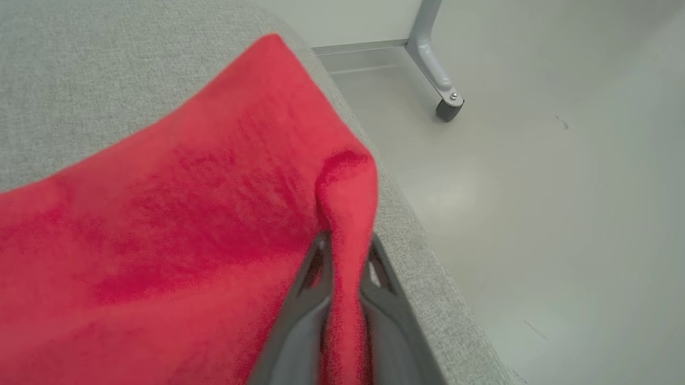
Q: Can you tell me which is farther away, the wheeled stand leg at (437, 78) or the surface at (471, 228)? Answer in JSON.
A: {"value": "wheeled stand leg at (437, 78)"}
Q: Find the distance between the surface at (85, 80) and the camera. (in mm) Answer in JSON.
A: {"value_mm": 225}
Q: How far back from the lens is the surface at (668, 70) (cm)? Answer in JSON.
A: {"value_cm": 120.5}
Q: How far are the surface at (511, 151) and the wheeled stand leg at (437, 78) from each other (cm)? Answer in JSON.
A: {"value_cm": 23.0}
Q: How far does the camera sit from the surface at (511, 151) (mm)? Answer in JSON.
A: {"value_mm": 781}
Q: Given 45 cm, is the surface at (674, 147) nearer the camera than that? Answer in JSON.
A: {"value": false}
